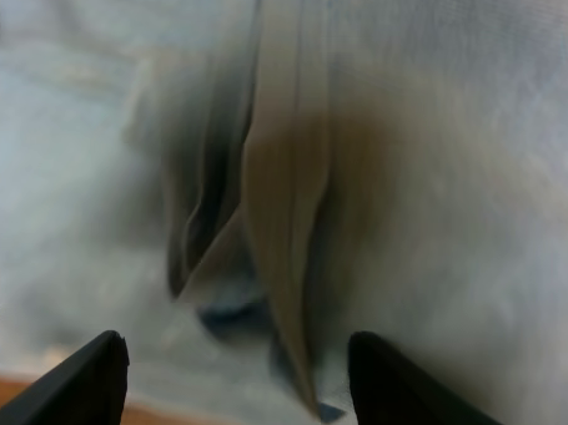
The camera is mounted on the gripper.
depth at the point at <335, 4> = 110 mm.
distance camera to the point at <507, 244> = 124 mm.
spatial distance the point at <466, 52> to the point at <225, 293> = 95 mm.
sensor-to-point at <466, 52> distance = 112 mm.
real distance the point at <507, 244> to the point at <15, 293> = 157 mm.
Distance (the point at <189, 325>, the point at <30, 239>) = 60 mm.
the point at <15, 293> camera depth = 129 mm.
